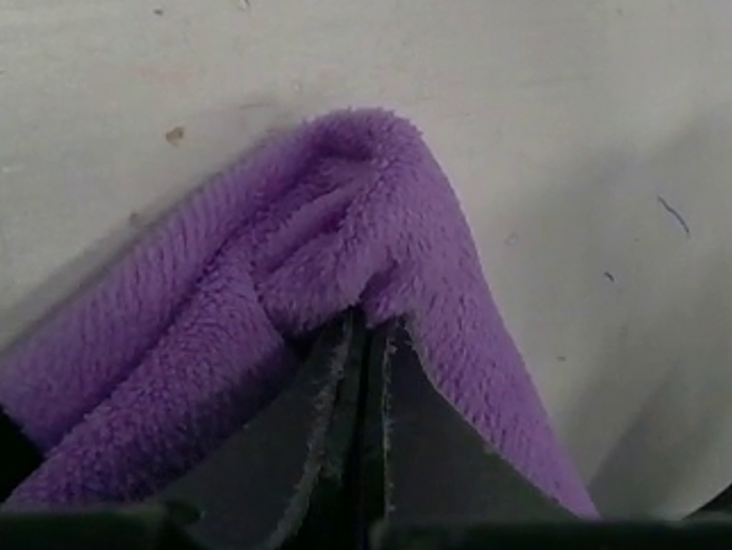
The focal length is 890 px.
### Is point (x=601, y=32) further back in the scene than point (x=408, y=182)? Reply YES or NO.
YES

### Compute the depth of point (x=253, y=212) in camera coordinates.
150 mm

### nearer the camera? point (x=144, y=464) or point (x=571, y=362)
Point (x=144, y=464)

